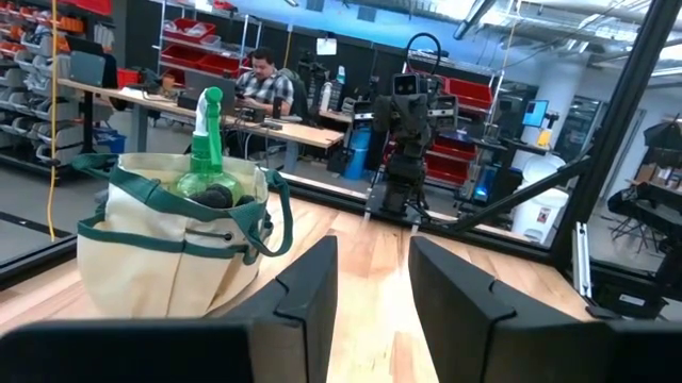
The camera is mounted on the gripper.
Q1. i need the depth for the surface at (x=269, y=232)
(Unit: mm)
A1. about 362 millimeters

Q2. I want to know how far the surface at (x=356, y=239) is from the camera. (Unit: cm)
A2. about 64 centimeters

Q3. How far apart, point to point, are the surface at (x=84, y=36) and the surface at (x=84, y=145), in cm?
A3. about 78 centimeters

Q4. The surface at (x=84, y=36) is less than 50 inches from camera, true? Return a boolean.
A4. false

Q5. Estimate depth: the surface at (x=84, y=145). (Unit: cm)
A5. about 260 centimeters

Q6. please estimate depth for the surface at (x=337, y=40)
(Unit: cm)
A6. about 442 centimeters

